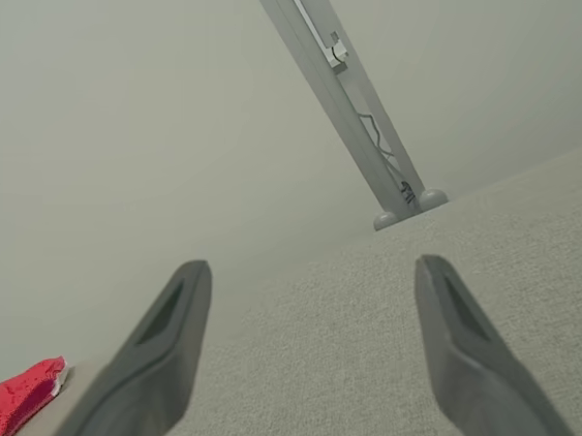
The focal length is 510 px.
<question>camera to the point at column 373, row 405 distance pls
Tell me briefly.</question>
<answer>The distance from the camera to the point at column 373, row 405 is 11.0 in.</answer>
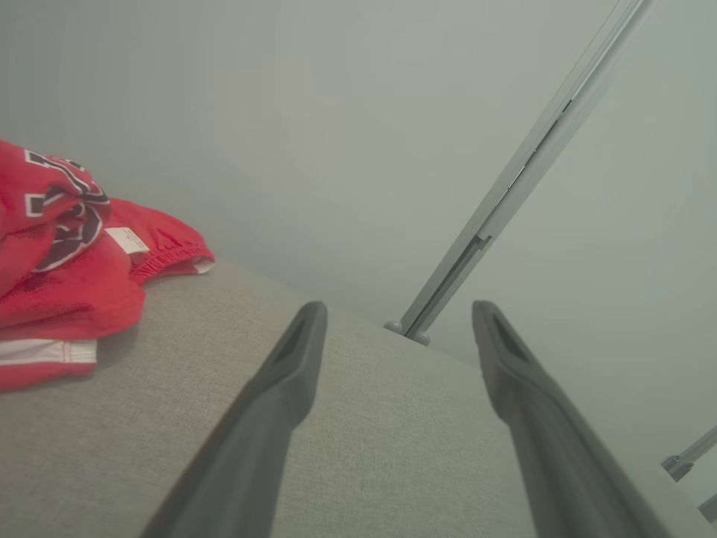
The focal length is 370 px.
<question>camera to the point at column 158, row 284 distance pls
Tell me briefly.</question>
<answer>The distance from the camera to the point at column 158, row 284 is 13.4 in.</answer>
